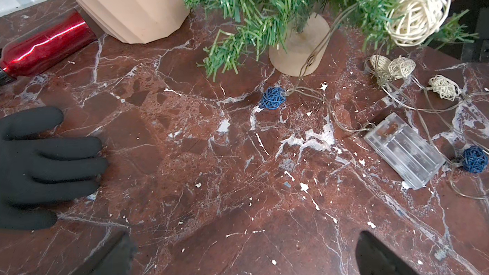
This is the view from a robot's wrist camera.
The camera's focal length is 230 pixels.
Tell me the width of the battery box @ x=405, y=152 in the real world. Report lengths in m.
0.054 metres
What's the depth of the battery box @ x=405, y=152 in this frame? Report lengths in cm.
28.2 centimetres
